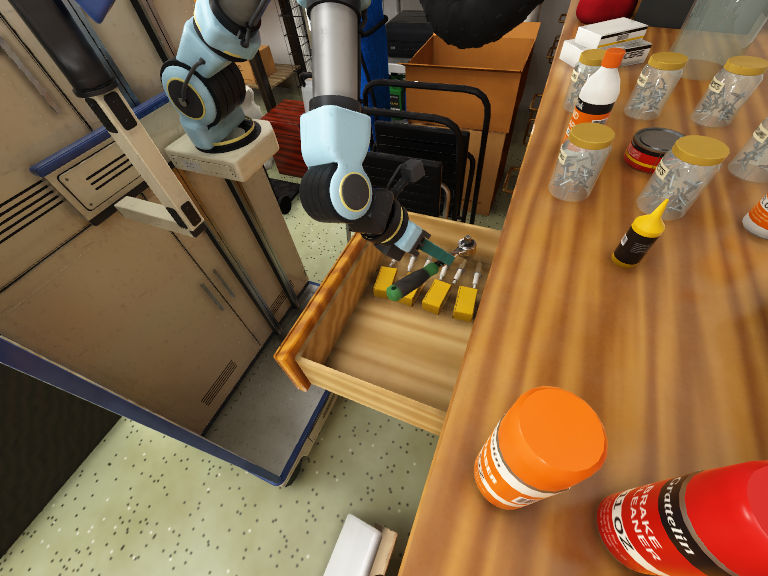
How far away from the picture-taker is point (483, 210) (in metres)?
1.959

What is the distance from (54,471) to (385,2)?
337.2 cm

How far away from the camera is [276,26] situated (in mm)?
2996

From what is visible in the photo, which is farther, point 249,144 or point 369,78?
point 369,78

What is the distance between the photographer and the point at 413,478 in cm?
117.6

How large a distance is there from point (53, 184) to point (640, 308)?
38.54 inches

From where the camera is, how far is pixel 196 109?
2.054 ft

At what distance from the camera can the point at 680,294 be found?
1.678 feet

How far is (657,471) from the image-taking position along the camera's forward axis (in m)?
0.374

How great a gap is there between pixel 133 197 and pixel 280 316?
30.36 inches

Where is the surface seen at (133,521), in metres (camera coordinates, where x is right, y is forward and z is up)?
(-0.881, 1.167, -0.821)

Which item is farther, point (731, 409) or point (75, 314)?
point (75, 314)

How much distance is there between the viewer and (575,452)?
0.217 meters

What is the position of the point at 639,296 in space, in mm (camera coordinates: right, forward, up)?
(397, 516, -13)

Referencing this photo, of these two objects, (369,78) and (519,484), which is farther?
(369,78)

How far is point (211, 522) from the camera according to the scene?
1.146m

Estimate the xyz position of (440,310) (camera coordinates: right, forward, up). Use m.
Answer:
(0.122, 0.718, -0.049)

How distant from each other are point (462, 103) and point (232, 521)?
1.946 meters

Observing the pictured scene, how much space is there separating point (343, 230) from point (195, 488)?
4.640ft

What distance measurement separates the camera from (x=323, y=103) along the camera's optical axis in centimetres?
36.1

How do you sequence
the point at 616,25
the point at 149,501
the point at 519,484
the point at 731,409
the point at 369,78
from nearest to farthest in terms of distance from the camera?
the point at 519,484 < the point at 731,409 < the point at 616,25 < the point at 149,501 < the point at 369,78

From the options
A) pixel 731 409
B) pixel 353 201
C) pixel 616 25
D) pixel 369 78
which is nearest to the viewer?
pixel 353 201

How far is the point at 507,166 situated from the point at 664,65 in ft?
5.215
